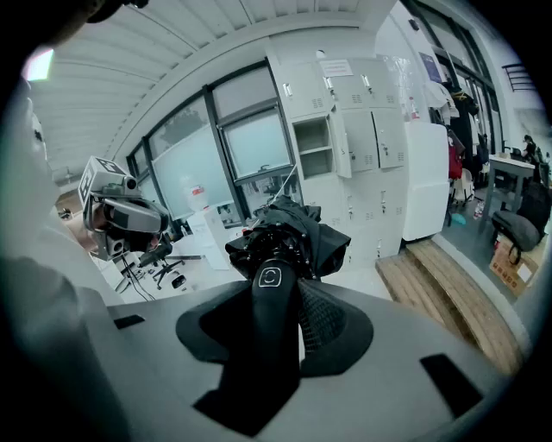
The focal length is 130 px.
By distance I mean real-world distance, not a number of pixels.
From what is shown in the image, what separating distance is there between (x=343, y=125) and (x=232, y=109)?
1598 millimetres

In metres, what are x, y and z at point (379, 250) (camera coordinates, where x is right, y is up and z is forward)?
(0.992, -0.299, 1.041)

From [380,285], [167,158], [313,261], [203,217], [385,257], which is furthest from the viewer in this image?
[167,158]

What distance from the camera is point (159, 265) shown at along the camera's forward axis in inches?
71.87

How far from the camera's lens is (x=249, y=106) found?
129.9 centimetres

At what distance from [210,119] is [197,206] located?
120.1cm

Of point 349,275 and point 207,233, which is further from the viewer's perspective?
point 207,233

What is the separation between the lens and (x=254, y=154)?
1.624m

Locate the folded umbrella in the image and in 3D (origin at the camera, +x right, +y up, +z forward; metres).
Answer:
(289, 238), at (0.012, -0.018, 0.121)

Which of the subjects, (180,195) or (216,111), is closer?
(216,111)

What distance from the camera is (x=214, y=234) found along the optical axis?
1.515m

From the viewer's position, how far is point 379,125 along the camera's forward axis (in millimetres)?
648

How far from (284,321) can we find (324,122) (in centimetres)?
121.0

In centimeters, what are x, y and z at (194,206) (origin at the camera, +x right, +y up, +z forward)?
(-98.9, 15.5, 141.7)

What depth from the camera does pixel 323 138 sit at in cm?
105.5

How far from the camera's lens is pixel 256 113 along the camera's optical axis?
1.362 metres

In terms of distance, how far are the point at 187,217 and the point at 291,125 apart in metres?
2.481

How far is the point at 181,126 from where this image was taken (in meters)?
1.583
